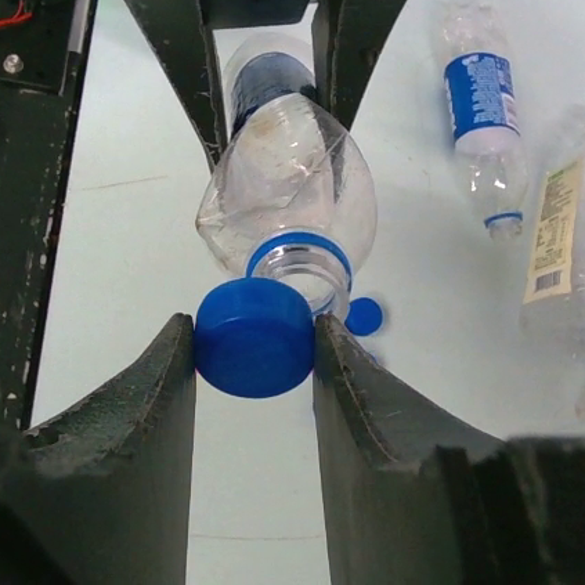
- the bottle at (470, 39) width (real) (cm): 5.5
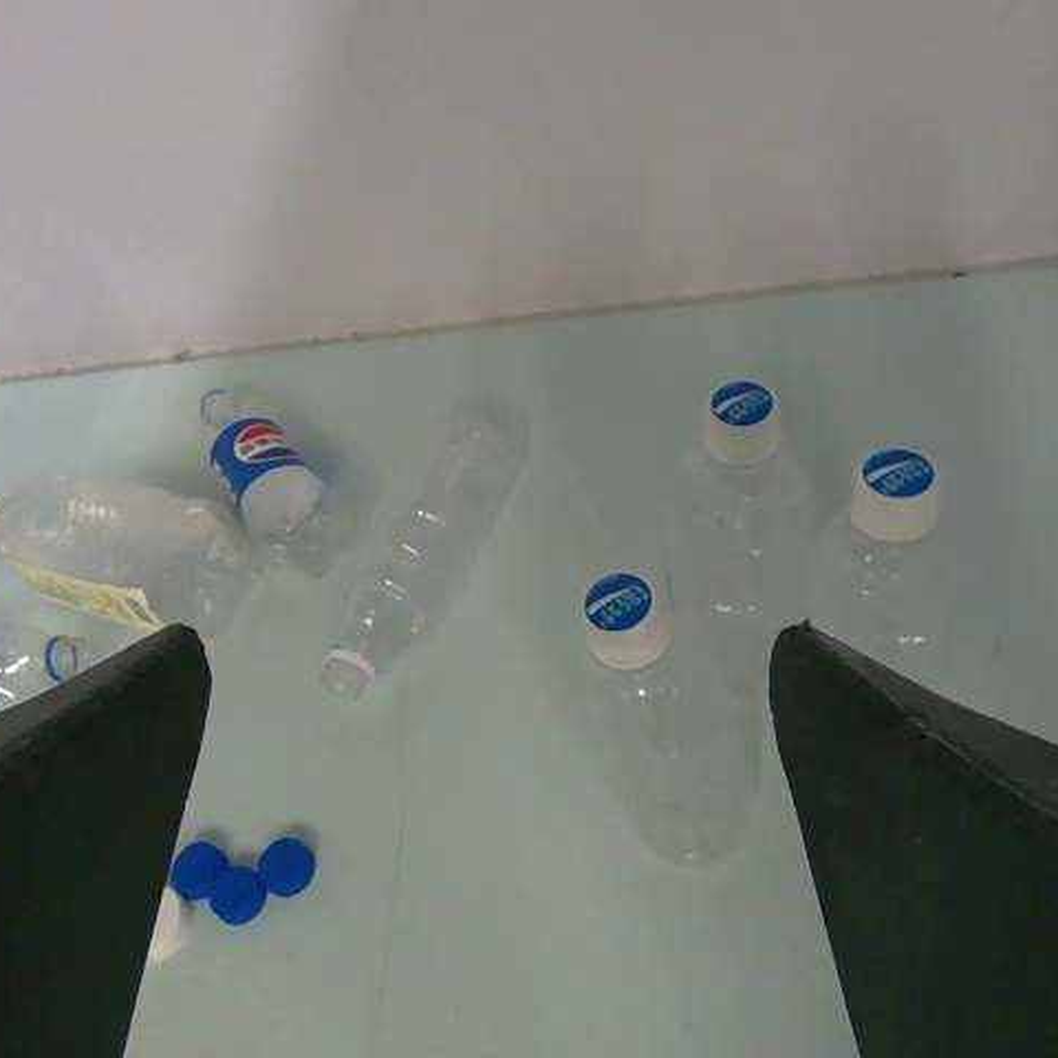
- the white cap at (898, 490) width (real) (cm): 2.8
